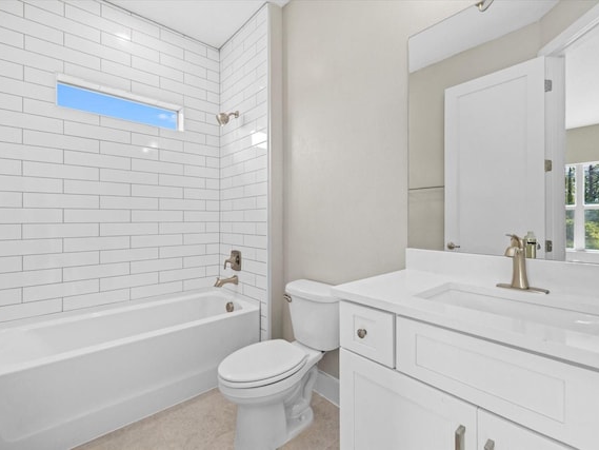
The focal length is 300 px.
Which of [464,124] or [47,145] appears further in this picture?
[47,145]

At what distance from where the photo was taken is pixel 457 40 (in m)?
1.32

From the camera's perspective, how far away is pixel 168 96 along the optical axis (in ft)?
8.63

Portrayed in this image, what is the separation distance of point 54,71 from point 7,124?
0.48 m

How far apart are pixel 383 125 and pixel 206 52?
210cm

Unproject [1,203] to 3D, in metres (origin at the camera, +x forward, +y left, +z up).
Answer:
(1.95, 1.87, 0.13)

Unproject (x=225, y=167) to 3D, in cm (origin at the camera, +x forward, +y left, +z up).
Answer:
(284, 69, 54)

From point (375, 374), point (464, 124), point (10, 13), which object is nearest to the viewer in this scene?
point (375, 374)

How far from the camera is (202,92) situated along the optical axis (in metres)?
2.82

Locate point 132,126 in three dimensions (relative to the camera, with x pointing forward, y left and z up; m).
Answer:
(2.43, 1.33, 0.78)

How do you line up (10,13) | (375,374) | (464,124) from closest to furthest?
(375,374) < (464,124) < (10,13)

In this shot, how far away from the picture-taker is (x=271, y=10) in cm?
225

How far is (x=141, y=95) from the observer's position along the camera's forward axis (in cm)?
250

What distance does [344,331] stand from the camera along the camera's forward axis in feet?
3.53

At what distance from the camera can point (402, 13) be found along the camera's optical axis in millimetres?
1522

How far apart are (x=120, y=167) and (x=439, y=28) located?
2332mm

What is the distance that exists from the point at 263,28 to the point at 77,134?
158cm

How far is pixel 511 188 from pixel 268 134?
1600 millimetres

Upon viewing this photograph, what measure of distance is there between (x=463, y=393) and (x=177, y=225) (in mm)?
2469

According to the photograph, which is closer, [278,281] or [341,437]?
[341,437]

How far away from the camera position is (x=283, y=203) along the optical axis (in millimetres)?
2331

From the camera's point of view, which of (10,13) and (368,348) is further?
(10,13)

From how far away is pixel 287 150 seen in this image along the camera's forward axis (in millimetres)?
2279
